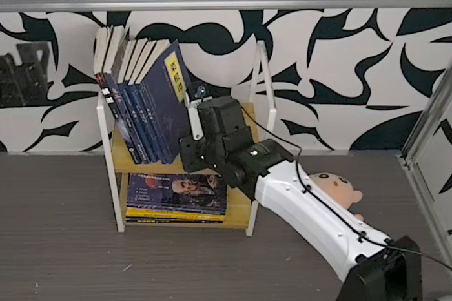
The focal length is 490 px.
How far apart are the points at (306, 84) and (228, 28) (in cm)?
24.0
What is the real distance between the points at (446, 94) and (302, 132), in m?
0.327
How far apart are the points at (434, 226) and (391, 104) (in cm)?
30.8
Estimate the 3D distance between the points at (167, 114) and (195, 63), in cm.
23.3
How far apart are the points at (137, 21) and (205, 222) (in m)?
0.444
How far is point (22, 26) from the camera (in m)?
1.020
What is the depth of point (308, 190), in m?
0.638
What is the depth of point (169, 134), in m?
0.911
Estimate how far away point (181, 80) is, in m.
0.916
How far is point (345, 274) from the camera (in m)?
0.584
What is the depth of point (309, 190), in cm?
63.9
